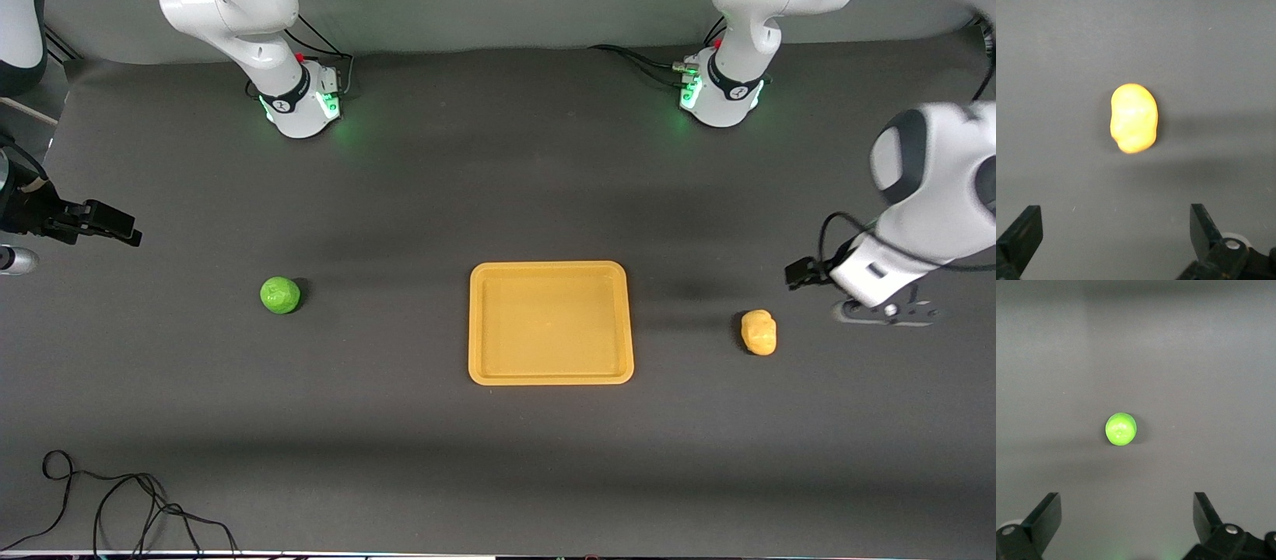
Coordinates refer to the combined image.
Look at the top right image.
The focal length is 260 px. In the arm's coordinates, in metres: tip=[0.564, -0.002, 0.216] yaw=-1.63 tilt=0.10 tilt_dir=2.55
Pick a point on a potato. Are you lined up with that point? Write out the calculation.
Potato: at (1134, 118)
Going straight down, the gripper lands at: (1132, 147)
Gap right in the picture ≈ 0.005 m
Gap up in the picture ≈ 0.041 m
Picture right, in the arm's axes = (cos(yaw), sin(yaw)) = (cos(-1.63), sin(-1.63)) = (-0.059, -0.998)
Picture up, in the arm's axes = (-sin(yaw), cos(yaw)) = (0.998, -0.059)
Move = gap right · picture right + gap up · picture up = 0.005 · (-0.059, -0.998) + 0.041 · (0.998, -0.059) = (0.041, -0.007) m
New position = tip + move = (0.564, -0.002) + (0.041, -0.007) = (0.605, -0.009) m
Distance to move = √(0.041² + (-0.007)²) = 0.042 m
Lined up (within 0.02 m)? 0.042 ≥ 0.02, so no
